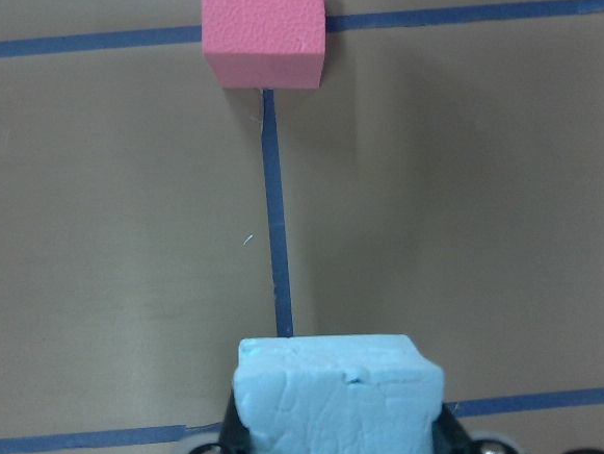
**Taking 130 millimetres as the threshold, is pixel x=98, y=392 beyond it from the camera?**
Yes

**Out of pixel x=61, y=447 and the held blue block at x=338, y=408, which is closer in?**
Pixel x=61, y=447 and the held blue block at x=338, y=408 differ in depth, and the closer of them is the held blue block at x=338, y=408.

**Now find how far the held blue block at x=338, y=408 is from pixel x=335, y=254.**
The held blue block at x=338, y=408 lies at a distance from pixel x=335, y=254 of about 168 millimetres.

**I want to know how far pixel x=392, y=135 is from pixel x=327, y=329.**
A straight line from pixel x=392, y=135 to pixel x=327, y=329 would be 124 millimetres long.

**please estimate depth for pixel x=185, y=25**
As far as I can tell, pixel x=185, y=25 is 290 millimetres from the camera.

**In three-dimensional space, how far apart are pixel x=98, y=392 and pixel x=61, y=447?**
Pixel x=98, y=392 and pixel x=61, y=447 are 40 millimetres apart.

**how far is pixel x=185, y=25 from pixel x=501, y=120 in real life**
The estimated distance from pixel x=185, y=25 to pixel x=501, y=120 is 199 millimetres.

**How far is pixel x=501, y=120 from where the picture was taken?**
The depth of pixel x=501, y=120 is 295 millimetres.

